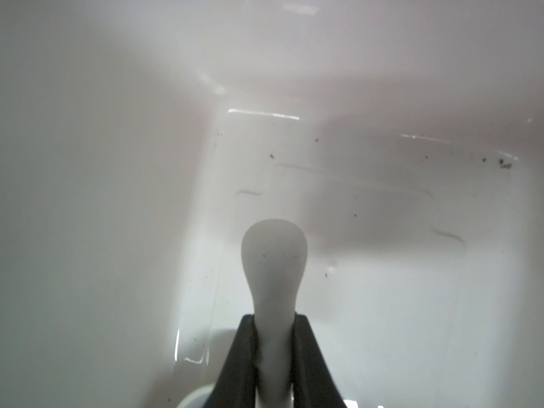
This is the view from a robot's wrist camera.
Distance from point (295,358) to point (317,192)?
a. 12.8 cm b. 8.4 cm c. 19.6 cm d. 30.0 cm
b
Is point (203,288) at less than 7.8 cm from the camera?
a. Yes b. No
b
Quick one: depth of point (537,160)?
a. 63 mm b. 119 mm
b
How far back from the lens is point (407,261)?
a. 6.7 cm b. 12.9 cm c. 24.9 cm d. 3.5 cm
b
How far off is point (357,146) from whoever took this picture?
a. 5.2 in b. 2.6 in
a
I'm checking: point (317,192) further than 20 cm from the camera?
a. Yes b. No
b
